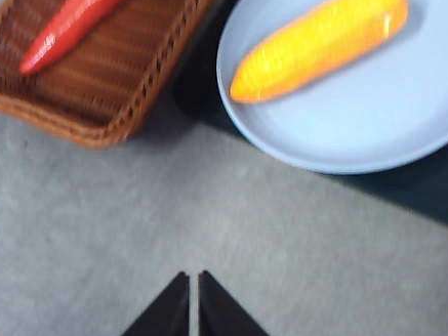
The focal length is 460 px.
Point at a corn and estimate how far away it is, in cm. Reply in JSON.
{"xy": [362, 16], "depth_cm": 32.1}
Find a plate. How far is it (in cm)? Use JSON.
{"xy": [378, 114], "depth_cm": 33.7}
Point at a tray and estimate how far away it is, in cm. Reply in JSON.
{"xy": [93, 98], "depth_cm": 42.1}
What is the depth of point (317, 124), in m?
0.349
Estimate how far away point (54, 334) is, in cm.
35.8
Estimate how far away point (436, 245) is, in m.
0.300
